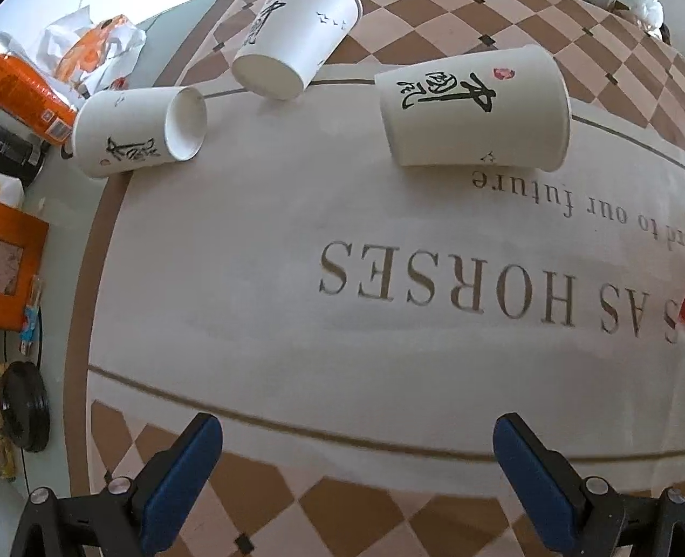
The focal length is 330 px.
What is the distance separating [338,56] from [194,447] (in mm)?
265

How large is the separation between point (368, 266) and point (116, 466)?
0.743ft

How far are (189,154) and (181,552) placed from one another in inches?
10.98

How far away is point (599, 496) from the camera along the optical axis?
0.050 m

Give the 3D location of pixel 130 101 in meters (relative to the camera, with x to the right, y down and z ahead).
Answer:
(-0.142, -0.124, 0.166)

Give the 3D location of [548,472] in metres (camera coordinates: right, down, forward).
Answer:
(0.056, 0.051, 0.066)

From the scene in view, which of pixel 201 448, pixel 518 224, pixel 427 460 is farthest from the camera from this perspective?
pixel 518 224

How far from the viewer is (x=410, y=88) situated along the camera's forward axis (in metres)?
0.134

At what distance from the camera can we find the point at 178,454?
0.080 meters

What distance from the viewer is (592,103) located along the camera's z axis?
6.99 inches

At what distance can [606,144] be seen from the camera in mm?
168

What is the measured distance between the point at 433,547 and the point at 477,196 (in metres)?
0.198

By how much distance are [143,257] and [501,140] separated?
0.229m

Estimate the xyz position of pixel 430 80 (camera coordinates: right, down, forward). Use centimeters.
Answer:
(3.9, -9.4, 13.1)

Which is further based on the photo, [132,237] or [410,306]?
[132,237]

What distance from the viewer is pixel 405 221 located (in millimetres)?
176

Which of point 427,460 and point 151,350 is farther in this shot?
point 151,350

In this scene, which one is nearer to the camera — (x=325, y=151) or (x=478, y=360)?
(x=478, y=360)

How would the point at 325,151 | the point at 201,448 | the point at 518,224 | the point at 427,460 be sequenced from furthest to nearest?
the point at 325,151, the point at 518,224, the point at 427,460, the point at 201,448

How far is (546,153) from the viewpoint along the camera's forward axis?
132 mm

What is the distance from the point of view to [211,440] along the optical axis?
9.9cm

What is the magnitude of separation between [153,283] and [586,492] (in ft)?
0.791

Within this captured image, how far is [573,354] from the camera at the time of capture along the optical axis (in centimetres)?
14.4
